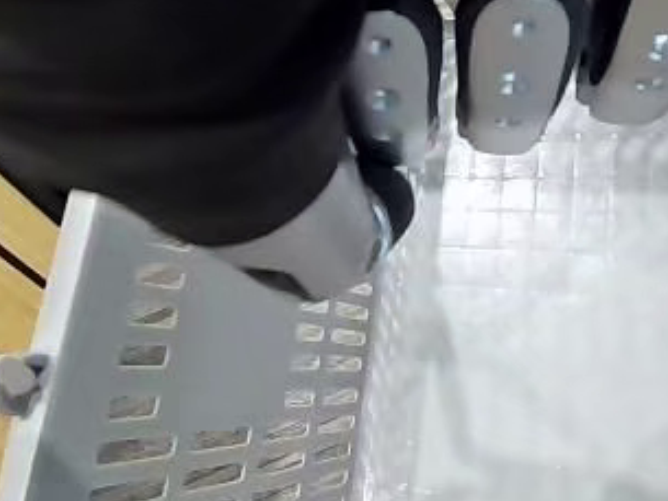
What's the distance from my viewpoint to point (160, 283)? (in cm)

Approx. 23.7 cm.

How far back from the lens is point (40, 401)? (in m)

Approx. 0.206 m.

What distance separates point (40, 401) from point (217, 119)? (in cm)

Approx. 17.0 cm.

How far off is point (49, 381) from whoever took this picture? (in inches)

Approx. 8.1 in.

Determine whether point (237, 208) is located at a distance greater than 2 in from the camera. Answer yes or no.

Yes.

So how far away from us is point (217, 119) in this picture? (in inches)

Approx. 2.5 in.

